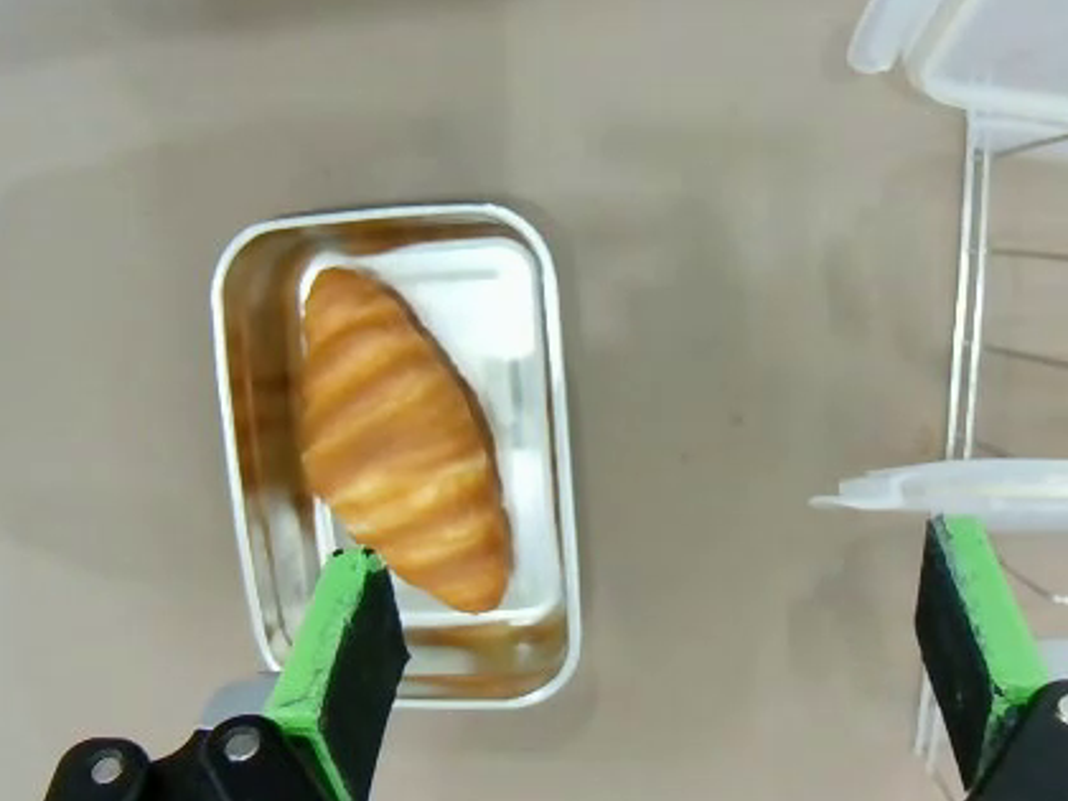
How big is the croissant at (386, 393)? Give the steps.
True size ≈ 12.3 cm
Edges: (365, 276), (422, 589)
Size in pixels = sqrt((422 - 365)^2 + (589 - 276)^2) = 318 px
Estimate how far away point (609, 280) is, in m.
0.363
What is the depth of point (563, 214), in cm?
36.1
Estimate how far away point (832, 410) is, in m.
0.366
